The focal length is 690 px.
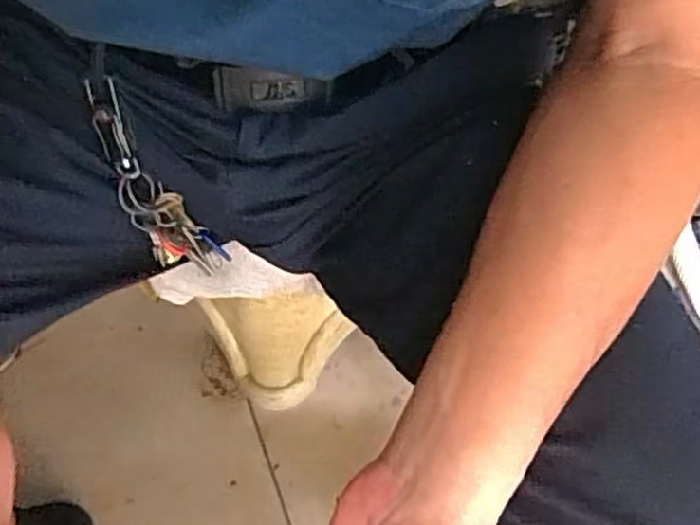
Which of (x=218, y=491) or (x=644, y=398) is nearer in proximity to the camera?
(x=644, y=398)

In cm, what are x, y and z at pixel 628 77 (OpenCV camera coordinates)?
(13.2, -8.8, 32.9)

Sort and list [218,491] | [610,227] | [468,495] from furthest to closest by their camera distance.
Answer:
[218,491]
[610,227]
[468,495]

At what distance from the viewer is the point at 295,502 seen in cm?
77.8

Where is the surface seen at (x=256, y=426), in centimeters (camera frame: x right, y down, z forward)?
(-11.0, 19.4, 81.6)

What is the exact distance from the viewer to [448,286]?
450mm

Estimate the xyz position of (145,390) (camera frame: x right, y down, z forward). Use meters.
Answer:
(-0.245, 0.154, 0.831)

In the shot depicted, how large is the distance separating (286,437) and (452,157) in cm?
47.4

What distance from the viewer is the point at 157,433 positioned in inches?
31.81

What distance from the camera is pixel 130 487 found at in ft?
2.547

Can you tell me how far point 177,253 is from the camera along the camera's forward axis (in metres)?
0.507

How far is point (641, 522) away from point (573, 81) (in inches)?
8.22

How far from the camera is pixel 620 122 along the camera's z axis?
32.5 centimetres

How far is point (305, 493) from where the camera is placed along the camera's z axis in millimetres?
785

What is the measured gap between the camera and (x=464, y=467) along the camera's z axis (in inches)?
11.25

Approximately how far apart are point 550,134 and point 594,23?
2.30 inches

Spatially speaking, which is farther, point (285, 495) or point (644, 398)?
point (285, 495)

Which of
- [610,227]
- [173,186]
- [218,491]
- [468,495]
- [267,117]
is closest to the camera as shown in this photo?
[468,495]

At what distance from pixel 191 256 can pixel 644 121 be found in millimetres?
334

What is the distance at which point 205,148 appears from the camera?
1.384 feet

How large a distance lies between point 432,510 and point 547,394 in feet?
0.234

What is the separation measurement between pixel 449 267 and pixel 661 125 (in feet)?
0.551

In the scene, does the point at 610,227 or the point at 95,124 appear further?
the point at 95,124
